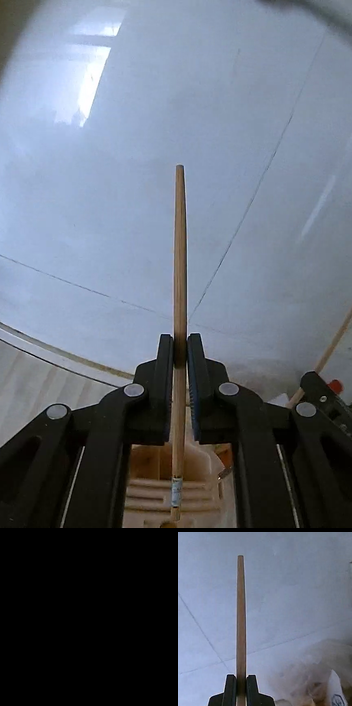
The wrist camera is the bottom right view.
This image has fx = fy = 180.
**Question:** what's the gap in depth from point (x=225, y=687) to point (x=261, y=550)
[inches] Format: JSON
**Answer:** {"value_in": 5.0}

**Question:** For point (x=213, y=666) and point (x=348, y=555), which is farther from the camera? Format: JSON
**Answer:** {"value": "point (x=213, y=666)"}

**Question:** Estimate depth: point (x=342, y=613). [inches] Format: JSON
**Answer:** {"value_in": 12.0}

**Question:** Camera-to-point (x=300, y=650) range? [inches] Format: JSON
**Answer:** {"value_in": 13.3}

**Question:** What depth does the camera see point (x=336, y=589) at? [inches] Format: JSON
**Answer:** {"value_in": 10.9}

